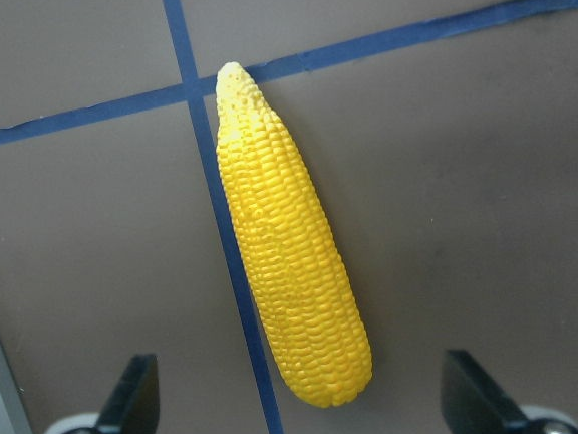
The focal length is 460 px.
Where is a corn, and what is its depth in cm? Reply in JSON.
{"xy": [315, 333], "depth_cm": 22.9}
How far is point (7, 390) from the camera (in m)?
0.33
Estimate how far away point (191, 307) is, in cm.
29.3
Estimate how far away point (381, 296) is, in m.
0.26
